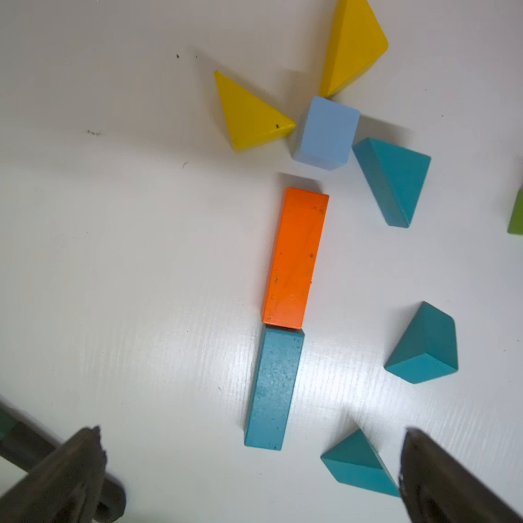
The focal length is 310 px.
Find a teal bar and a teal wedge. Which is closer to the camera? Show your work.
Teal bar: pixel (273, 387), depth ~ 22.4 cm
Teal wedge: pixel (393, 179), depth ~ 18.6 cm
Depths: 18.6 < 22.4
Answer: teal wedge
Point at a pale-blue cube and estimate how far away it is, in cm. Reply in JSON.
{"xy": [327, 131], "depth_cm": 17.9}
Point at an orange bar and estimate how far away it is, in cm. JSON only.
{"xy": [296, 258], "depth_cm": 20.8}
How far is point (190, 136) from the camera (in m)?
0.20
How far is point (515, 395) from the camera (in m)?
0.25
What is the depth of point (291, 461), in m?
0.25
